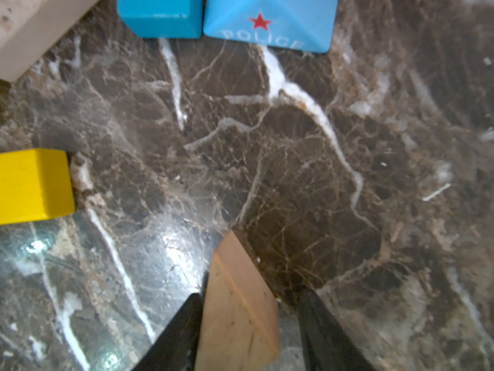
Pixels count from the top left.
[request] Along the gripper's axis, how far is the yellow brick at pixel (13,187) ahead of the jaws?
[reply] About 16 mm.
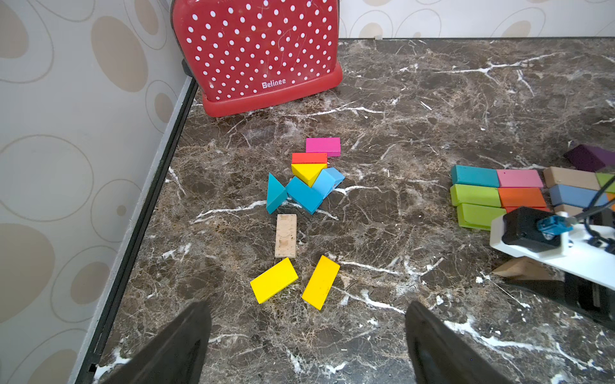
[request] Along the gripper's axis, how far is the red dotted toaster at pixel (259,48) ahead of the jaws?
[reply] About 328 mm.
